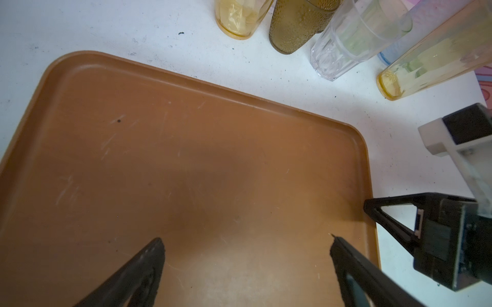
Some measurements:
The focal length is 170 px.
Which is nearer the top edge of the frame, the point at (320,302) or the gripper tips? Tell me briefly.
The gripper tips are nearer the top of the frame than the point at (320,302).
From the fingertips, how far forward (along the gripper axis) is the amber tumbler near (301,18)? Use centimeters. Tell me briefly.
About 18.9 cm along the axis.
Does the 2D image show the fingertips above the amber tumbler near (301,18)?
No.
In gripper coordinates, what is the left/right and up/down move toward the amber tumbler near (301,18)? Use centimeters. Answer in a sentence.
Move 6.8 cm to the right and 12.8 cm up.
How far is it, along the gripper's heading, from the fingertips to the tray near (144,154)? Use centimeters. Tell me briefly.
9.0 cm along the approach axis.
